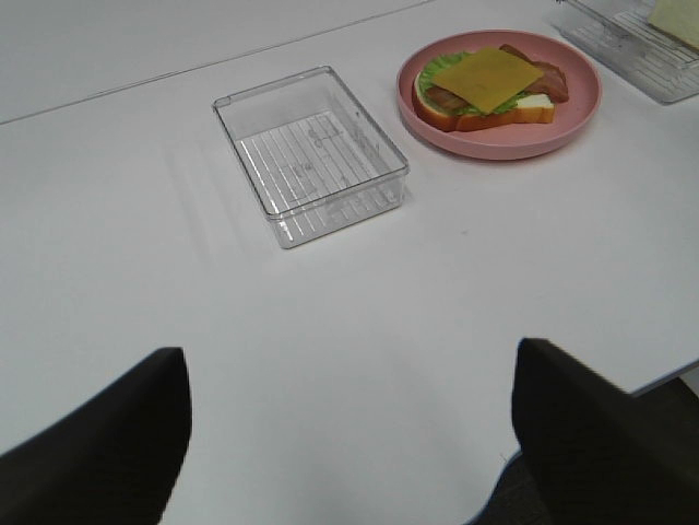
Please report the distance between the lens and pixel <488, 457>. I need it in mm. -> 348
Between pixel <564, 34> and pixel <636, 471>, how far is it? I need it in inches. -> 27.7
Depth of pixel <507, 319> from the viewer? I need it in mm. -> 414
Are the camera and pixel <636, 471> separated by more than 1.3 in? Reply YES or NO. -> YES
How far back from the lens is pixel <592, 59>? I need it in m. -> 0.638
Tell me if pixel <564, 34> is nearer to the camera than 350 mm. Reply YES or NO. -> NO
